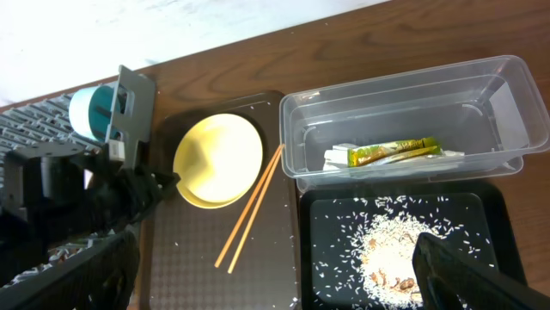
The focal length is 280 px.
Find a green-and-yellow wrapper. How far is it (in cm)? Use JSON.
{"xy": [363, 155], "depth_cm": 42.8}
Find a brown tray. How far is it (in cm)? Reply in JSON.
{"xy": [182, 283], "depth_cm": 48.5}
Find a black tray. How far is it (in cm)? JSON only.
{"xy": [484, 219], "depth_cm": 38.1}
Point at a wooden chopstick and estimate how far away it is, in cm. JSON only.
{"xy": [271, 164], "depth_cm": 50.7}
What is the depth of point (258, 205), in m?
0.49
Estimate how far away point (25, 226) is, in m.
0.29
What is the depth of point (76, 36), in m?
0.60
